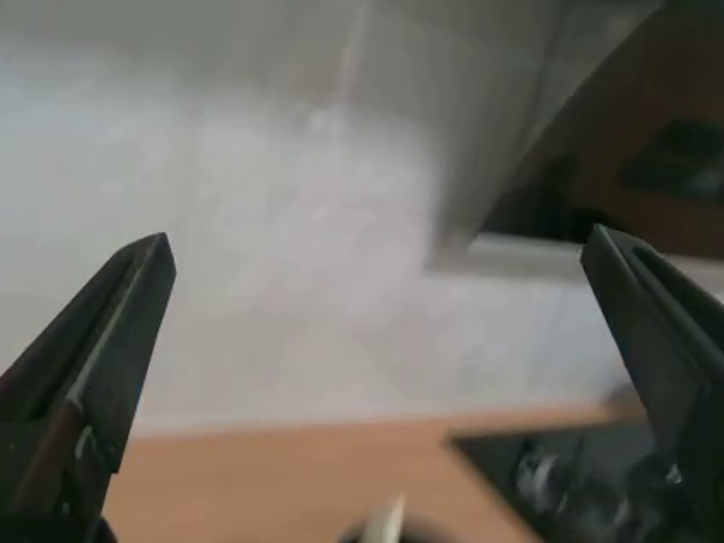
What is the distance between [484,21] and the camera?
2.890 ft

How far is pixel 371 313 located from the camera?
1.01 m

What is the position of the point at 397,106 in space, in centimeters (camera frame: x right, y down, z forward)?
(5.4, -25.8, 87.3)

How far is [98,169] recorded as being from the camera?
2.319 feet

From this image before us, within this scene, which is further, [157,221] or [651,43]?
[157,221]

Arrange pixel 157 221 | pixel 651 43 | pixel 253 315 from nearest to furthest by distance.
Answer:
pixel 651 43, pixel 157 221, pixel 253 315

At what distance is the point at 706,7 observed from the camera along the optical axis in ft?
1.93

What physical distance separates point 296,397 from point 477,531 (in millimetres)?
377

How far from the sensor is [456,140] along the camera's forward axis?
94.9cm

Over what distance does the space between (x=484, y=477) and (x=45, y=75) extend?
87.4 cm

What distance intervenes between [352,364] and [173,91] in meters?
0.57

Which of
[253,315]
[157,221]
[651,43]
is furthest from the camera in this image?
[253,315]

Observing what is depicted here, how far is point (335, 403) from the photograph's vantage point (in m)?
1.05

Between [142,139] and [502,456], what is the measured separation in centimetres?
80.3

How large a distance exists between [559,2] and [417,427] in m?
0.78

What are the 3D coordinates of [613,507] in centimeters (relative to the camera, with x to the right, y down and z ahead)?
(43.4, 40.9, 96.9)

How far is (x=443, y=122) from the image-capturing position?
0.92m

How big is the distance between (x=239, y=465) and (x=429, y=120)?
23.99 inches

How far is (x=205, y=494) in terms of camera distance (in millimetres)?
723

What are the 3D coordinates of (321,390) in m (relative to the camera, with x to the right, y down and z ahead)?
(-0.075, 0.219, 1.027)

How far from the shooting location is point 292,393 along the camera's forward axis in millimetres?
998

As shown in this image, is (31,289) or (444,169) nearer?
(31,289)

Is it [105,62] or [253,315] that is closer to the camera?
[105,62]
